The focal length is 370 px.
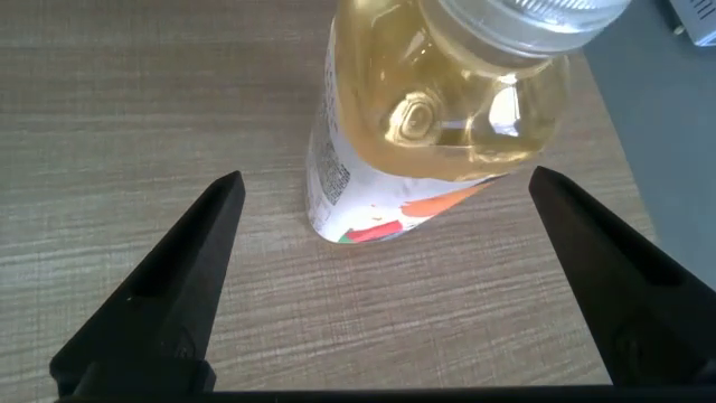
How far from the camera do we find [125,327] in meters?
0.065

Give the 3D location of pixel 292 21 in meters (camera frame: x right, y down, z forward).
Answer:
(-0.044, -0.120, 0.250)

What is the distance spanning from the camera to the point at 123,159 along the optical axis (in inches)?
7.90

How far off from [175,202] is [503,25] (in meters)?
0.187

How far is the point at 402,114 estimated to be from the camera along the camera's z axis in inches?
3.15

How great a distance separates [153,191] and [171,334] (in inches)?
6.04

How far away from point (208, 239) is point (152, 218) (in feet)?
0.426

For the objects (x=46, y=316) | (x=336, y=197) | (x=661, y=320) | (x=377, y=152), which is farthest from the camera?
(x=46, y=316)

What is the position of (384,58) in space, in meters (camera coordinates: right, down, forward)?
(0.006, -0.030, 0.080)

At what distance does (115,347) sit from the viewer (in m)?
0.061

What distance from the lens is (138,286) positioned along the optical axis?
73mm

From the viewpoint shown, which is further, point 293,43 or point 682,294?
point 293,43

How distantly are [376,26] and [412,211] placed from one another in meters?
0.063

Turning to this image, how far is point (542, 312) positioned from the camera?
0.741ft

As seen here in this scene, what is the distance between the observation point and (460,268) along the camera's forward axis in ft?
0.733

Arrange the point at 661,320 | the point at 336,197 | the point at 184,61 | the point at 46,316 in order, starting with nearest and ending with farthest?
the point at 661,320 → the point at 336,197 → the point at 46,316 → the point at 184,61

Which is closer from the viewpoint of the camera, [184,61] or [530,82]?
[530,82]

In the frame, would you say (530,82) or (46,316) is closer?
(530,82)

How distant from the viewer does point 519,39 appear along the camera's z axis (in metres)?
0.066

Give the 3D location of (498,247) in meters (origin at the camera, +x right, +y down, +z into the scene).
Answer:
(0.091, 0.032, 0.233)

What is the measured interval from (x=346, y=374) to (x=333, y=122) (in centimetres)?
14.5

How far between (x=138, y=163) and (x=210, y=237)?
144 mm

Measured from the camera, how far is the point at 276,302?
195mm
